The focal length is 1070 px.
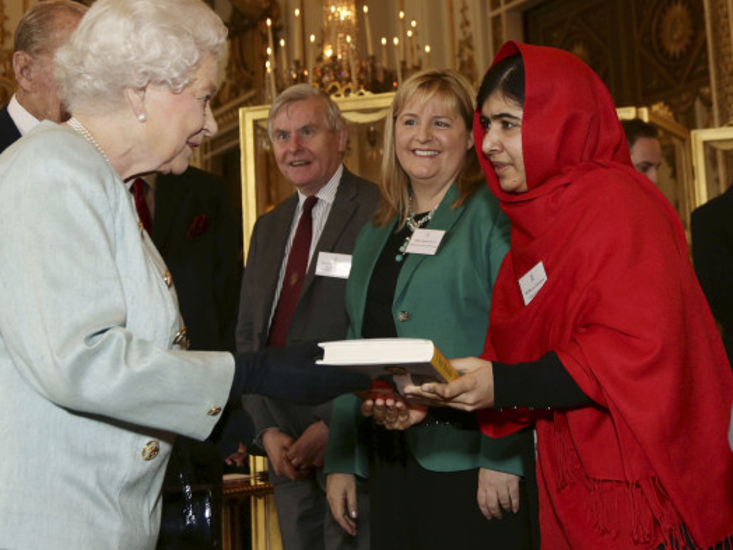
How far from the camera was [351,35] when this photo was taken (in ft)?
28.3

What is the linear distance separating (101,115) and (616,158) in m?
1.06

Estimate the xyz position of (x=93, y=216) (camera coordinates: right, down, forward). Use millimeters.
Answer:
(-411, -88, 1606)

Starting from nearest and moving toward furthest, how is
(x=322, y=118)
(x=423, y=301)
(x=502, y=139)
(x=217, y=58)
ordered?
(x=217, y=58), (x=502, y=139), (x=423, y=301), (x=322, y=118)

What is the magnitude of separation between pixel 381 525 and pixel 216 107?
860 cm

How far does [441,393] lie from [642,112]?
3685mm

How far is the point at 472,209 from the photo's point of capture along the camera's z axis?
2.81 meters

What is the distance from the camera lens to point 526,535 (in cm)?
256

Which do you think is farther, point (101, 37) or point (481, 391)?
point (481, 391)

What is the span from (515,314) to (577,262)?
26cm

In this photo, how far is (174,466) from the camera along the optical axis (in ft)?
7.78

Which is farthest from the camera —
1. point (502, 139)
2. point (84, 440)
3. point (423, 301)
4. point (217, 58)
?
point (423, 301)

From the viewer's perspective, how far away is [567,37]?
8.85m

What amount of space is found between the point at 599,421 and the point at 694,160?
4.18 metres

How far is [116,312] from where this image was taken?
1.58m

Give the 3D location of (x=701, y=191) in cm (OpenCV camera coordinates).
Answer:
(179, -45, 580)

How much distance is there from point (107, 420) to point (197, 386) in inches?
5.8

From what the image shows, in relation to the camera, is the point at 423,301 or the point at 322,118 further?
the point at 322,118

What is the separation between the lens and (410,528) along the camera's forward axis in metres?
2.68

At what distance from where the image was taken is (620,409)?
1909 mm

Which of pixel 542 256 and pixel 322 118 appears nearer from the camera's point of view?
pixel 542 256

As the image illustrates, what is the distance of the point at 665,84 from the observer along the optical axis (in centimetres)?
793

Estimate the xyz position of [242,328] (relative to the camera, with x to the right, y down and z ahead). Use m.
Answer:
(-0.43, 0.19, 3.76)
